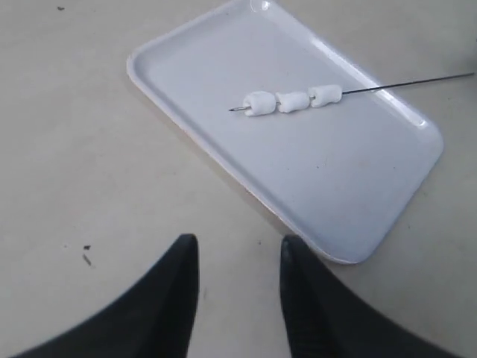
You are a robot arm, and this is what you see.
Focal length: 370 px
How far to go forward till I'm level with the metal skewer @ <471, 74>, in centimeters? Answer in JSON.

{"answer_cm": 33.1}

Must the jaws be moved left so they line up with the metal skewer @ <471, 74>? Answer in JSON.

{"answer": false}

